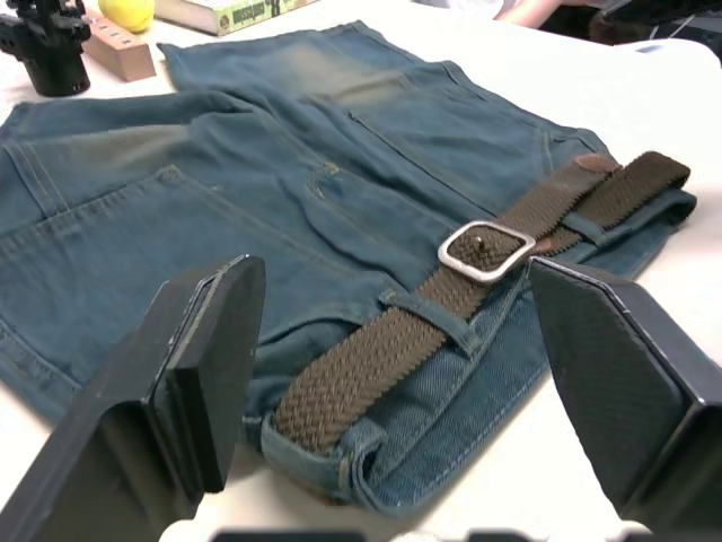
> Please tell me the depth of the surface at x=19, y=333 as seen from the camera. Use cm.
approx. 21.8 cm
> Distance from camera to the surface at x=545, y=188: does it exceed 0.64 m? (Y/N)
N
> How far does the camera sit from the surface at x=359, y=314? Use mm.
approx. 244 mm
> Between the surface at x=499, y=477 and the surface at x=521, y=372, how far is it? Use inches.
approx. 2.1 in
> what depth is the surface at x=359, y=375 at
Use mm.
approx. 194 mm
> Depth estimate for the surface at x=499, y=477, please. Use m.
approx. 0.190 m
